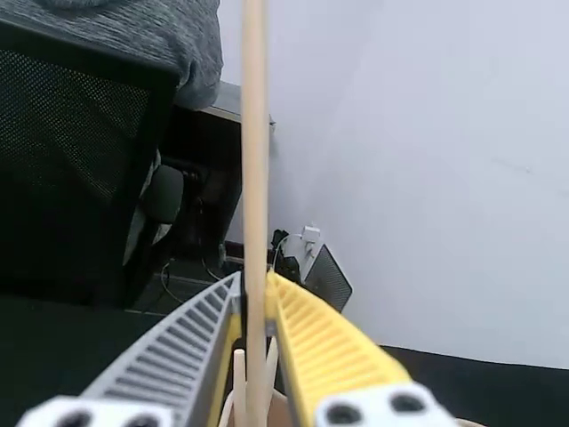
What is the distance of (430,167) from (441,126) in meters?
0.12

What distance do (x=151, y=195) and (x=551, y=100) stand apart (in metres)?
0.86

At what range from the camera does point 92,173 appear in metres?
0.58

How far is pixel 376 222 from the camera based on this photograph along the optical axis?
1335 mm

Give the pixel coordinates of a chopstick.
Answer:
[255,133]

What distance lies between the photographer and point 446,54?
1.15 m

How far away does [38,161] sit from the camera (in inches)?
21.82

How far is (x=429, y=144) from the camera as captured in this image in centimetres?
116.5

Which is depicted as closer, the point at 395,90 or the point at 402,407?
the point at 402,407

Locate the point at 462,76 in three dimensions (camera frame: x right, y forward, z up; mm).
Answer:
(503, 1087, 352)

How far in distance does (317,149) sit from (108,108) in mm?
1304

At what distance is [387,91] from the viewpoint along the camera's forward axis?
139.7cm

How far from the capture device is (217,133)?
1631 millimetres

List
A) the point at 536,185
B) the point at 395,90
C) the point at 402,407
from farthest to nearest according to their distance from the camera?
the point at 395,90 → the point at 536,185 → the point at 402,407

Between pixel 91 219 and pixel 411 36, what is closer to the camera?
pixel 91 219

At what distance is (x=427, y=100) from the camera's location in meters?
1.21

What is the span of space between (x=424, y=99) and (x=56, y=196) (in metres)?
1.03

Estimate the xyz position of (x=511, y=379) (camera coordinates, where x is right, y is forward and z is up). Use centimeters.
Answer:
(31.8, 54.4, -22.9)
